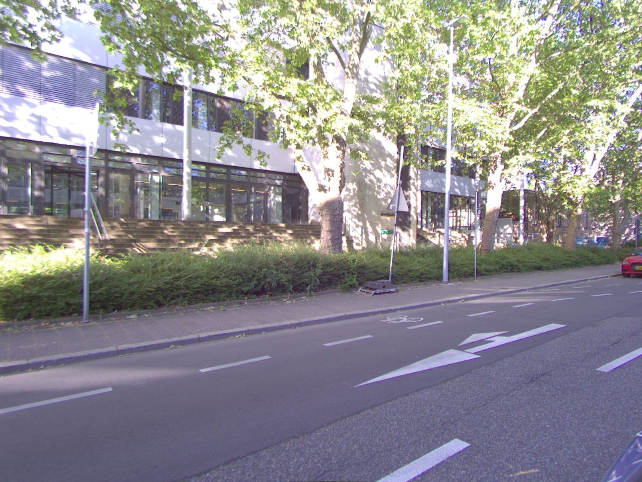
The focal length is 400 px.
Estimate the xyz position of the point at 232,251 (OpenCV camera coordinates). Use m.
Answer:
(-2.19, 0.25, 9.96)

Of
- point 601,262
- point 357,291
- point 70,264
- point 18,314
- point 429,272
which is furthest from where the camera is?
point 601,262

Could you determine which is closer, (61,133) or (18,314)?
(18,314)

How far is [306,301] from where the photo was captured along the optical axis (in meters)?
9.32

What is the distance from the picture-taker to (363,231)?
73.2ft

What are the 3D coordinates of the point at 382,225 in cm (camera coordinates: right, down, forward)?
(358, -85, 2318)

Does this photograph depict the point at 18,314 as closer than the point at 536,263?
Yes

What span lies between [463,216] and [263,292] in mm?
31030

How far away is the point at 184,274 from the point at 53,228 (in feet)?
25.4

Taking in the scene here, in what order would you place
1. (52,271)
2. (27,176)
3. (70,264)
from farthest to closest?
1. (27,176)
2. (70,264)
3. (52,271)

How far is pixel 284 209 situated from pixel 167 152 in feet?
25.0

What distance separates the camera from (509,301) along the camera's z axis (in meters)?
10.1

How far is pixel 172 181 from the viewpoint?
106ft

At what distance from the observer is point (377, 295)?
10451 millimetres

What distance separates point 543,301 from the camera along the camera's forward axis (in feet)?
32.6

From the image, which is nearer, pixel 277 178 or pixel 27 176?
pixel 27 176

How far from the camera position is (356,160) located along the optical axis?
22.1 metres

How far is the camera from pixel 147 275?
831 cm

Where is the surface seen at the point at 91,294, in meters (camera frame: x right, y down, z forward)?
(-4.15, 0.93, 7.33)

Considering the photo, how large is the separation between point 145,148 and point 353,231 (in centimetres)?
1145

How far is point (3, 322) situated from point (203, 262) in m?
4.08

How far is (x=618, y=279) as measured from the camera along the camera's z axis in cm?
1591

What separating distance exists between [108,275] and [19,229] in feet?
24.5
